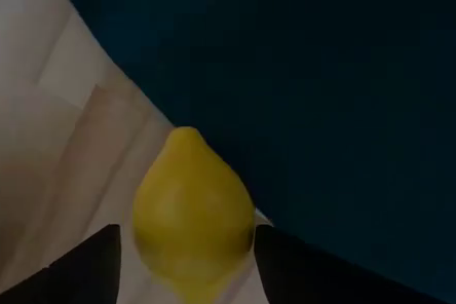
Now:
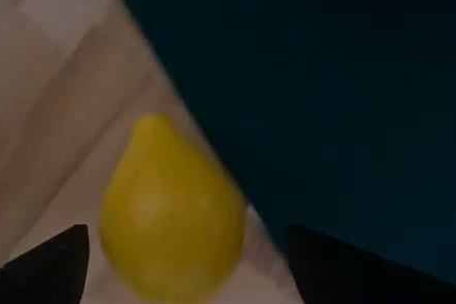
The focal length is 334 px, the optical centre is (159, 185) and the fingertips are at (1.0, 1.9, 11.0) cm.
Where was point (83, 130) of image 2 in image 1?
[101, 169]
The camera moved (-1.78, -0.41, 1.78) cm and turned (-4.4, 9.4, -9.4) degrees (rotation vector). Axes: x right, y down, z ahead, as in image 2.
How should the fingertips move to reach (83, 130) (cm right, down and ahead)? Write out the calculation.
In image 1: (101, 169)
Lens distortion: small
Without the rotation = (101, 169) rotated by (4.4, -9.4, 9.4) degrees = (48, 128)
Shift in x = 48 - 83 = -35 px
Pixels from centre = 48 - 159 = -111 px
Depth = (focal length · move right - pixels from centre · move ahead) / shift = (334 · (-1.78) - (-111) · 1.78) / (-35) = (-594.52 - (-197.58)) / (-35) = -396.94 / (-35) = 11.3 cm
Right of the camera = (x - centre x) · depth / focal length = (83 - 159) · 11.3 / 334 = -2.6 cm
Down from the camera = (y - centre y) · depth / focal length = (130 - 185) · 11.3 / 334 = -1.9 cm
From the fingertips = (right, down, depth) - fingertips = (-2.6, -1.9, 11.3) - (1.0, 1.9, 11.0) = (-3.6, -3.8, 0.3) cm
Is that point where the fingertips would close? no
